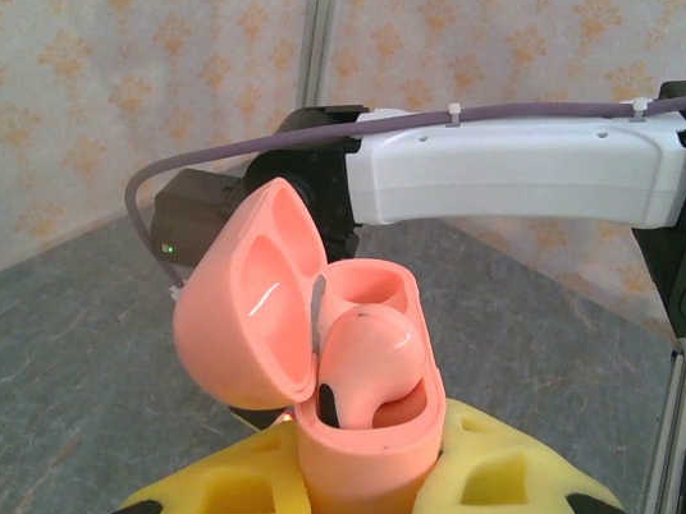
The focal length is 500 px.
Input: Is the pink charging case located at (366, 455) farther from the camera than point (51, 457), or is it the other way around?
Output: Point (51, 457).
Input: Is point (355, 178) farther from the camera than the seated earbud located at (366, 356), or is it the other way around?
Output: Point (355, 178).
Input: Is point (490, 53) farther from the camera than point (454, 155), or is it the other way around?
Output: Point (490, 53).
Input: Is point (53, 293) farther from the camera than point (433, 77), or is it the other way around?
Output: Point (433, 77).
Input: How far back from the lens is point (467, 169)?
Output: Approximately 276 millimetres.
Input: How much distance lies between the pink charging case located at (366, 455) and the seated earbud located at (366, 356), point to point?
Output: Approximately 12 millimetres.
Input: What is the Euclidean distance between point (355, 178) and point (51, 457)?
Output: Approximately 377 millimetres.
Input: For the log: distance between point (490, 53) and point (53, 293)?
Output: Approximately 650 millimetres.
